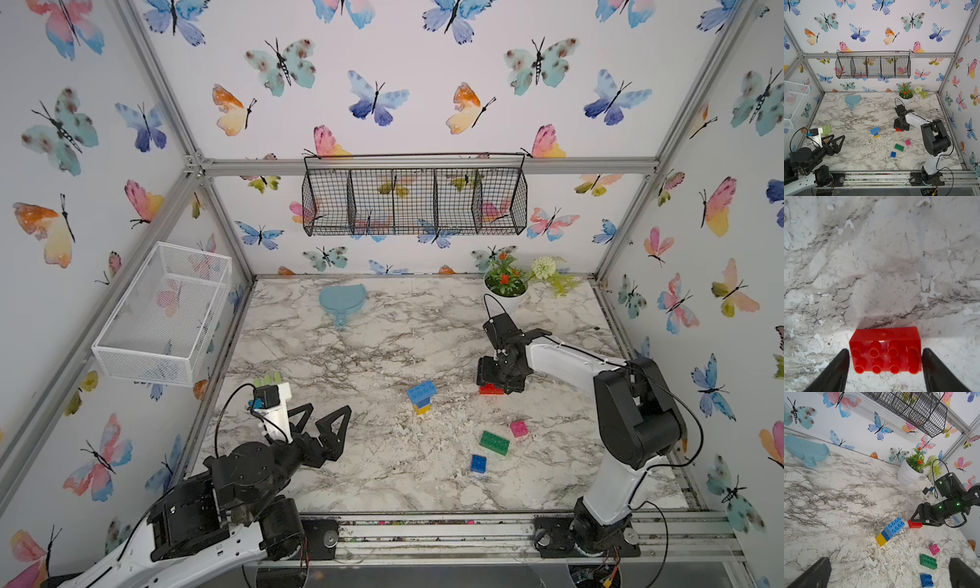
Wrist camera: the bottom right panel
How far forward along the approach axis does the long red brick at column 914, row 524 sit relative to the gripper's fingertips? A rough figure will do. 13 in
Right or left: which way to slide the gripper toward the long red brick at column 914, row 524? right
